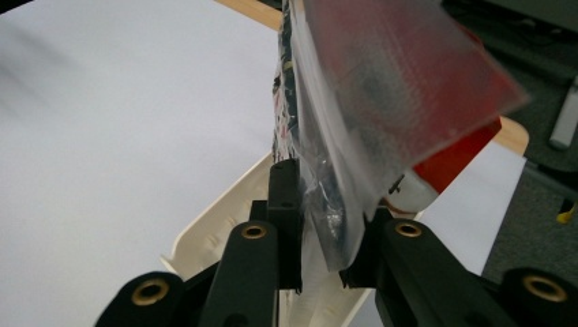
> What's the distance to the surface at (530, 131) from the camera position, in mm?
1264 mm.
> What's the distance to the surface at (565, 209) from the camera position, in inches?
42.5 in.
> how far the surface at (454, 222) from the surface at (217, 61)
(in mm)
382 mm.
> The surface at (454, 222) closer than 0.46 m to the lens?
Yes.
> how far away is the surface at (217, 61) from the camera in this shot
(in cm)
44.6 cm.
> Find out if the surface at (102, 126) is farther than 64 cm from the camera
No.
